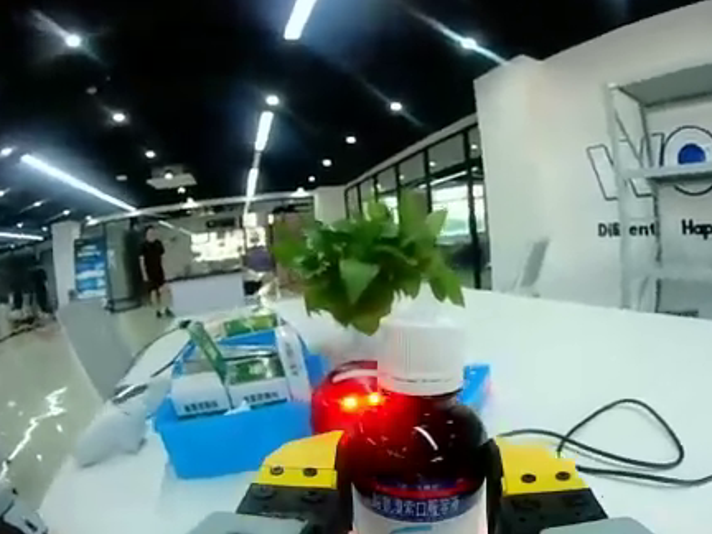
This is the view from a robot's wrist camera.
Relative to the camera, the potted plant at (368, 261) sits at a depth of 24.2 inches.
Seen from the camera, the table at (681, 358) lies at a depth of 14.0 inches.
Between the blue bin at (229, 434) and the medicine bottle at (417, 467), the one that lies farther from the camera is the blue bin.
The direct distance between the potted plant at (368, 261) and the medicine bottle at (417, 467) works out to 21.1 inches.
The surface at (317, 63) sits 118.7 inches from the camera.
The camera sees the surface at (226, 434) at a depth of 12.9 inches.
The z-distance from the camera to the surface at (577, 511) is 2.0 inches.
